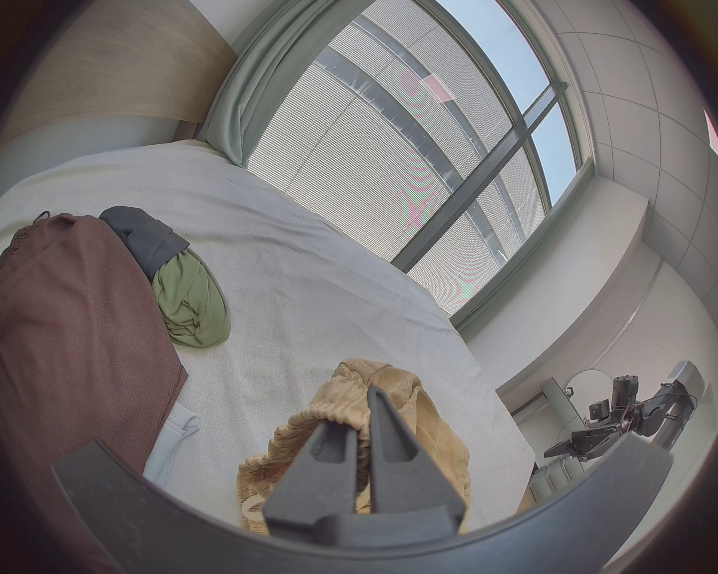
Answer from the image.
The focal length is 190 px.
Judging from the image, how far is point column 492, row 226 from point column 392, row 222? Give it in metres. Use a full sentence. The distance separating point column 492, row 226 and point column 392, row 222 is roughly 0.935 meters.
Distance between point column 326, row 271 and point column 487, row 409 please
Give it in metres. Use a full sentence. The distance separating point column 326, row 271 and point column 487, row 409 is roughly 0.816 meters.
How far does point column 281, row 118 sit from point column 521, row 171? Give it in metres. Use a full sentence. The actual distance between point column 521, row 171 and point column 281, row 118 is close to 1.865 meters.
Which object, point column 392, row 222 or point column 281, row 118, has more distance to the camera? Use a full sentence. Seen from the camera, of point column 392, row 222 and point column 281, row 118 the further one is point column 392, row 222.
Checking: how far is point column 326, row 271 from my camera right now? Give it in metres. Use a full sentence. From the viewpoint of this photo, point column 326, row 271 is 0.589 meters away.
